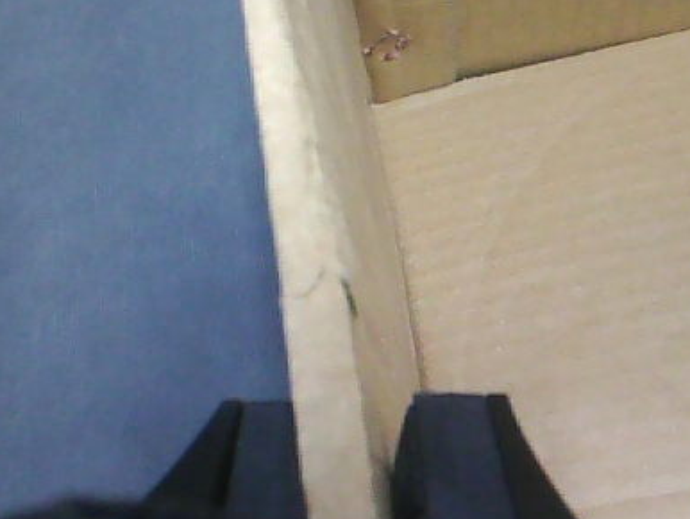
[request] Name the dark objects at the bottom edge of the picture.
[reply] They are the two dark fingers of a gripper.
[request] Tell me how far it is between the spot at column 456, row 272 and the point at column 11, row 169. I need it in inches. Just the number.
[reply] 13.2
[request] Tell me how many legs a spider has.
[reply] A spider has eight legs.
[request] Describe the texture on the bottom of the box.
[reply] It has faint parallel ridges running across it.
[request] The spot at column 456, row 272 farther than the spot at column 535, row 464 by (inches)? Just the number.
[reply] 8.4
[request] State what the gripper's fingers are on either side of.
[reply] The wall of the cardboard box
